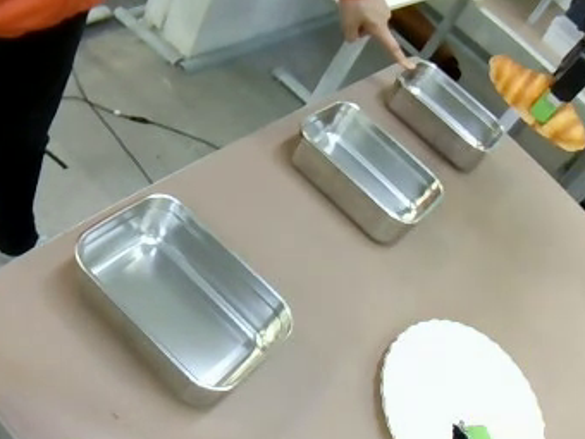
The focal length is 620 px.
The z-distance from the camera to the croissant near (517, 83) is 0.690 m.
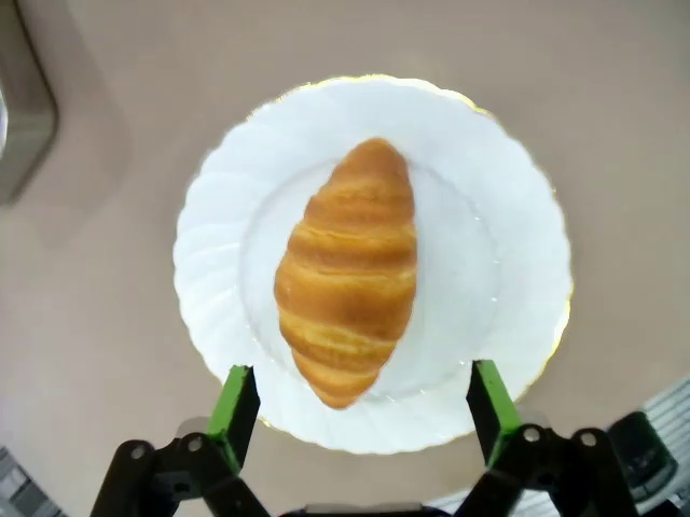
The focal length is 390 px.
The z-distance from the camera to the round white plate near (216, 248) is 0.207 m.
